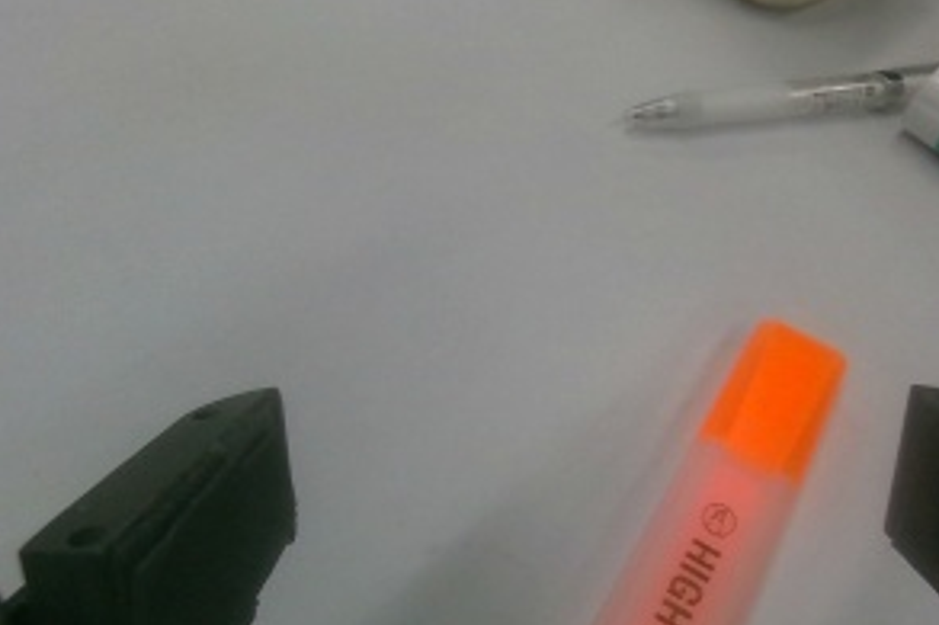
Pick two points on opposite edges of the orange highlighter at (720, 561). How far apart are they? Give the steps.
Real size ~ 2.7 cm
Endpoints: (648, 529), (762, 581)
Size in the image = sqrt((762 - 648)**2 + (581 - 529)**2) = 125 px
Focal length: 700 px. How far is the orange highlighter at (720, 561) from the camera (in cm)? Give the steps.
Distance from the camera = focal length * real size / size in the image = 700 * 2.7 / 125 = 15.1 cm
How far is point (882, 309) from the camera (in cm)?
19.3
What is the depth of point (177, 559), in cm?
6.7
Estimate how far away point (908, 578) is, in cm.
15.5
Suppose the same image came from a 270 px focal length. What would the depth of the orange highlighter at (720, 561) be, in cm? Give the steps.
Distance from the camera = focal length * real size / size in the image = 270 * 2.7 / 125 = 5.8 cm
